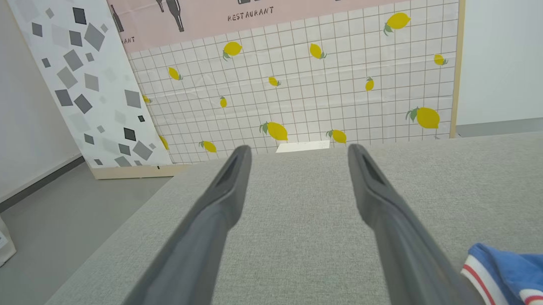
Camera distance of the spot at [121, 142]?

52.4 in

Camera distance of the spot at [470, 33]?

33.2 in

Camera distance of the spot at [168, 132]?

47.7 in

